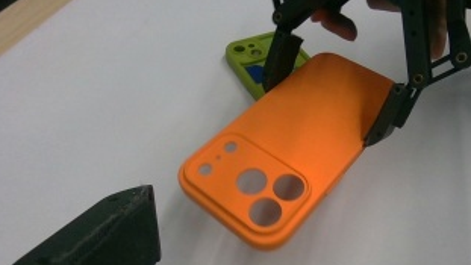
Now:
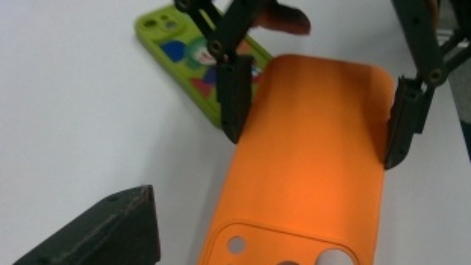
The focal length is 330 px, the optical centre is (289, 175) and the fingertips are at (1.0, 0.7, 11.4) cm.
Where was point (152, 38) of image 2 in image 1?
[240, 61]
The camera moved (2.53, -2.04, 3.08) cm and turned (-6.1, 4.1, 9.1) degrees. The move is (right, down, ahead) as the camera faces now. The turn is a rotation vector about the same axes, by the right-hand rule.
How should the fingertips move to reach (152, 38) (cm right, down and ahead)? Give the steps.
Match in image 1: (240, 61)
Lens distortion: small
Without the rotation = (240, 61) rotated by (6.1, -4.1, -9.1) degrees = (192, 30)
Parallax in x = 192 - 152 = 40 px
Pixels from centre = 192 - 289 = -97 px
Depth = (focal length * move right - pixels from centre * move ahead) / parallax = (330 * 2.53 - (-97) * 3.08) / 40 = (834.9 - (-298.76)) / 40 = 1133.66 / 40 = 28.3 cm
Right of the camera: about -11.8 cm
Down from the camera: about -11.9 cm
From the fingertips = (right, down, depth) - fingertips = (-11.8, -11.9, 28.3) - (1.0, 0.7, 11.4) = (-12.8, -12.6, 16.9) cm
Between the fingers? no
